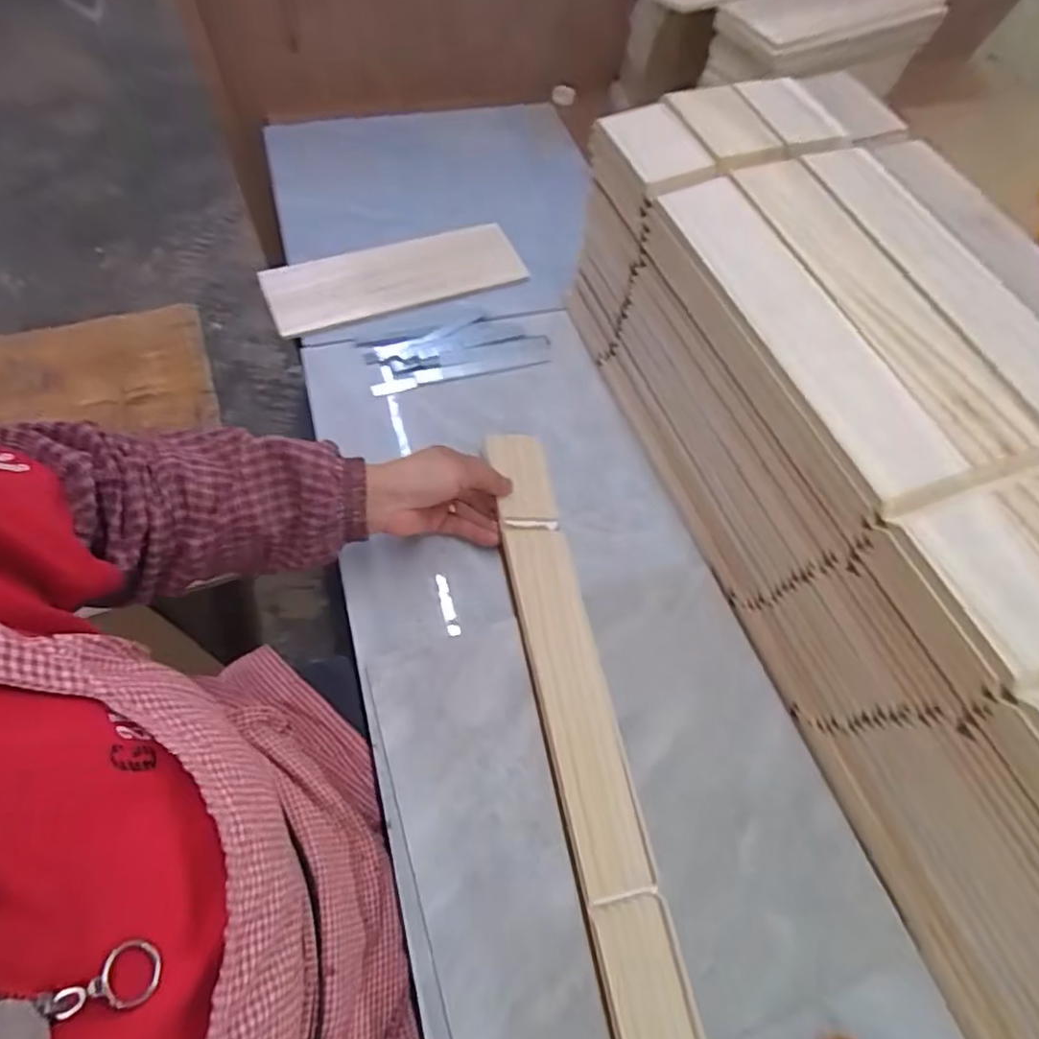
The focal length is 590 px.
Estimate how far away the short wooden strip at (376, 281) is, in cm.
65.6
